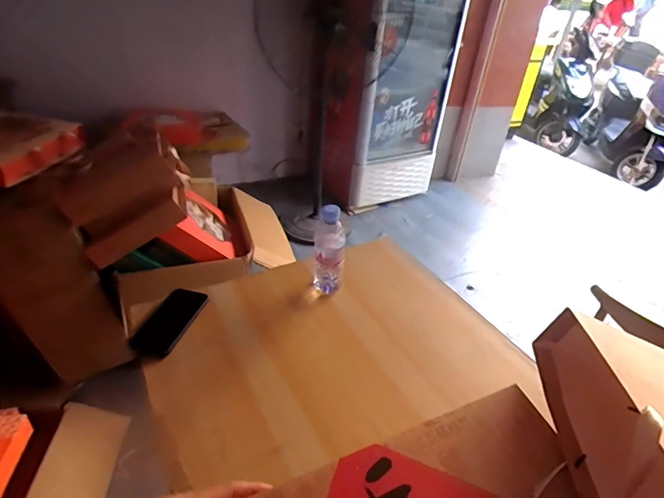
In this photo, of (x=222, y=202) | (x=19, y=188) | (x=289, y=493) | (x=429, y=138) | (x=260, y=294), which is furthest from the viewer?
(x=429, y=138)

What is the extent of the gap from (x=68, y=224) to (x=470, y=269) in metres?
1.909

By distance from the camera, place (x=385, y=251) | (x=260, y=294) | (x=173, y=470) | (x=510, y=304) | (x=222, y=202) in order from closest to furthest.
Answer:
(x=173, y=470) < (x=260, y=294) < (x=385, y=251) < (x=222, y=202) < (x=510, y=304)

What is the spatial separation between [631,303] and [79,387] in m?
2.535

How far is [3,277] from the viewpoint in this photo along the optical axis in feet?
3.785

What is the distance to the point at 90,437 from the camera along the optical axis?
50.55 inches

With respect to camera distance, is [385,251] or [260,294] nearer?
[260,294]

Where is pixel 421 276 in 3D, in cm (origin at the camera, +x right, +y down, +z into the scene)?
(20.0, 6.1, 95.4)

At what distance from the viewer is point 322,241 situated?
84.0cm

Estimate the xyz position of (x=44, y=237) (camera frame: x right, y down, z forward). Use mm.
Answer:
(-748, -30, 1106)

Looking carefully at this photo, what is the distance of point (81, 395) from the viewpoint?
1.335 meters

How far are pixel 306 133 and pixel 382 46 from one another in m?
0.862

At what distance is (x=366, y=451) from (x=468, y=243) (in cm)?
223.9

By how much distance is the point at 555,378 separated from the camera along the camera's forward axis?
0.568 metres

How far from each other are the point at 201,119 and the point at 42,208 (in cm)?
132.2

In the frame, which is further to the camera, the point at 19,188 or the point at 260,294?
the point at 19,188

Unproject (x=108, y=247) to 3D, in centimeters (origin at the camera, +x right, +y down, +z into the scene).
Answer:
(-67.4, -0.5, 128.1)

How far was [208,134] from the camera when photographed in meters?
2.269

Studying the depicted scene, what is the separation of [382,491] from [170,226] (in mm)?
1062

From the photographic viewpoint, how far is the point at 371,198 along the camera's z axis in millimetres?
2727

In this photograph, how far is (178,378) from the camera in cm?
67.0

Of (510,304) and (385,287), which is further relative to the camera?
(510,304)

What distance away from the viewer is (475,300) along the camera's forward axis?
6.822ft
